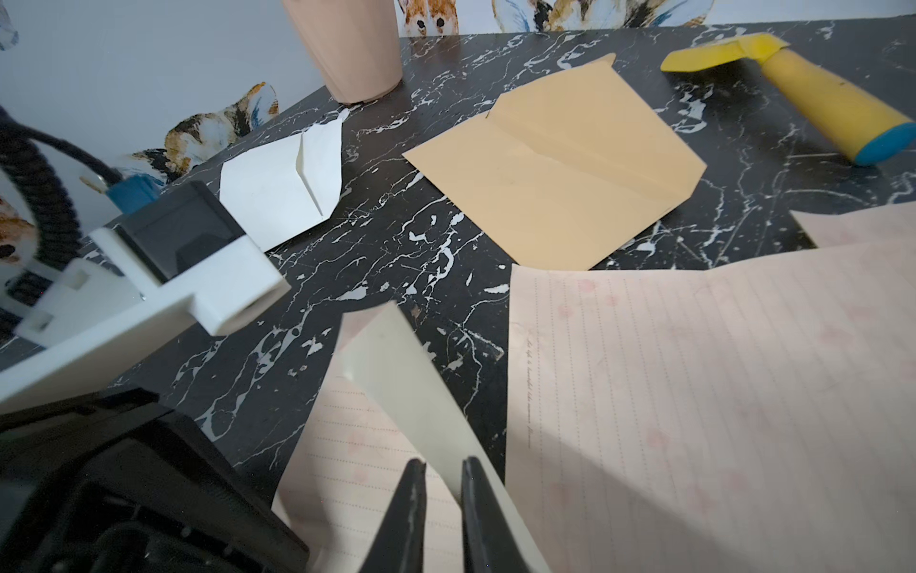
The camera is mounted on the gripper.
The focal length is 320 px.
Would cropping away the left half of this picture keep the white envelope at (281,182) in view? No
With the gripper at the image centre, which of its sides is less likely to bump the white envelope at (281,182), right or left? Right
